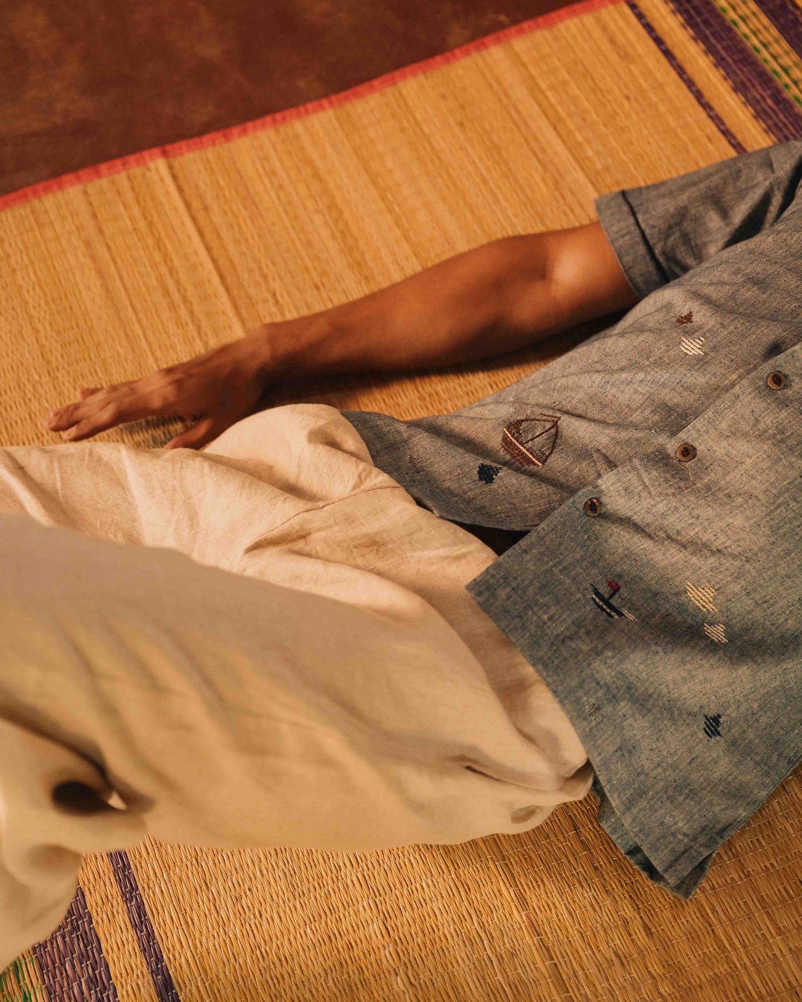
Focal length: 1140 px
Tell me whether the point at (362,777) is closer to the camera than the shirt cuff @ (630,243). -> yes
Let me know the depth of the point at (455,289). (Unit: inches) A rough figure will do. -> Around 71 inches.
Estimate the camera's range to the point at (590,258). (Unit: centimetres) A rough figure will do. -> It's 181 centimetres away.
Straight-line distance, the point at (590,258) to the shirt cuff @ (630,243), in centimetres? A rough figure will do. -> About 7 centimetres apart.
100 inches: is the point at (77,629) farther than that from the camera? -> no
